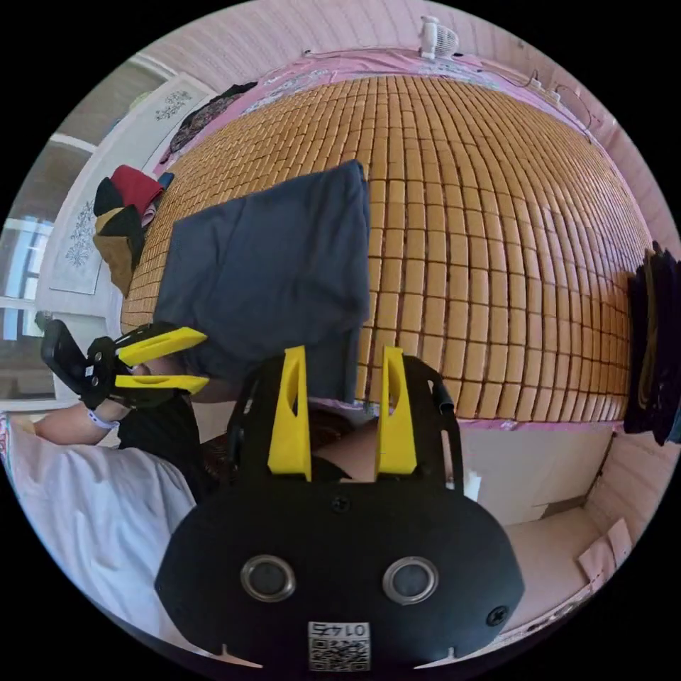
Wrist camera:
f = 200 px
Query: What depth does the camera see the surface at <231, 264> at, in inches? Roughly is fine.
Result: 10 in
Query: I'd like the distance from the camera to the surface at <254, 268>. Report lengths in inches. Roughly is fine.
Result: 9 in
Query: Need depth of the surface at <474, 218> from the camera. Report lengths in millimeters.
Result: 162 mm
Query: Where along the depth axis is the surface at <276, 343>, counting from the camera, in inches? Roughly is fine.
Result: 9 in
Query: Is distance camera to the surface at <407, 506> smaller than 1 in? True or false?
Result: False
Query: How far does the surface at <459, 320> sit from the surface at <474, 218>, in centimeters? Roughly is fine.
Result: 12 cm
